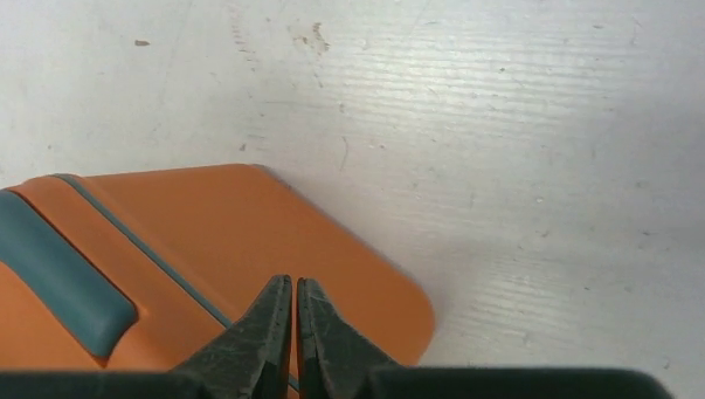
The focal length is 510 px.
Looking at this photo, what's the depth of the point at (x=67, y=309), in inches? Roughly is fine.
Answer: 6 inches
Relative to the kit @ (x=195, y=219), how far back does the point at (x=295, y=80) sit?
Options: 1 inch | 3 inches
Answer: 3 inches
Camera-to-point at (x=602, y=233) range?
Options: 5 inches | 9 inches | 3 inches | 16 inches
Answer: 9 inches
